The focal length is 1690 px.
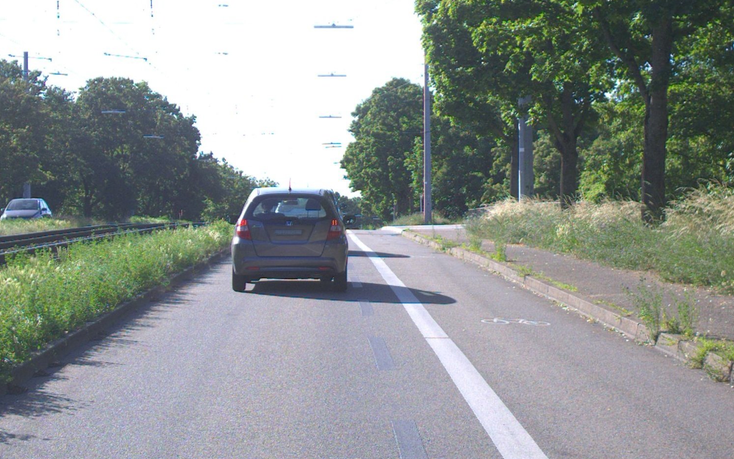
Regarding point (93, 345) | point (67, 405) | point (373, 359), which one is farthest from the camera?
point (93, 345)

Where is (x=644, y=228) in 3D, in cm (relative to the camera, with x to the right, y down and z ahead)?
(498, -2, 3030)

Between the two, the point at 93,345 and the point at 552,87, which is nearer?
the point at 93,345

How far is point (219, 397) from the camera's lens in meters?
11.8

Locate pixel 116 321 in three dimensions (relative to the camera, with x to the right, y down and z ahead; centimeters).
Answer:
(-257, 94, 1731)

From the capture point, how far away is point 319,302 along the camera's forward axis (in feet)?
69.5

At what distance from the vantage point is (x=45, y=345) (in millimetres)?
13987

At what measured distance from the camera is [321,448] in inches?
376

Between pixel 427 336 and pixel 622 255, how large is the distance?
42.8 feet

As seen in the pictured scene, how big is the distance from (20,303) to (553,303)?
9953mm

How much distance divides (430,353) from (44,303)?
3446 mm

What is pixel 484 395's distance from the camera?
12149 mm

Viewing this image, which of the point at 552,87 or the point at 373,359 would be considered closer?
the point at 373,359

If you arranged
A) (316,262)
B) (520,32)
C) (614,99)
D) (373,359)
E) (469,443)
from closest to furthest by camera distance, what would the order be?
1. (469,443)
2. (373,359)
3. (316,262)
4. (520,32)
5. (614,99)

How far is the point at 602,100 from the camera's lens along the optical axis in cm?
4508

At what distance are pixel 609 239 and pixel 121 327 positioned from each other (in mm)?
15982

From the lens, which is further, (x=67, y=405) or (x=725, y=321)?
(x=725, y=321)

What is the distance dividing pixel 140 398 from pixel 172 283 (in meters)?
11.5

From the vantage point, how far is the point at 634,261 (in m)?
28.1

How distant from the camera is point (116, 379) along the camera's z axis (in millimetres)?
12872

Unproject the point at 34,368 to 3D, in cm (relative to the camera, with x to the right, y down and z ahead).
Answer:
(-252, 104, 1277)

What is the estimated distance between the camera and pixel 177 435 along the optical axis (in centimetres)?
1010

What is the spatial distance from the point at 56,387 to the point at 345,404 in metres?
2.35
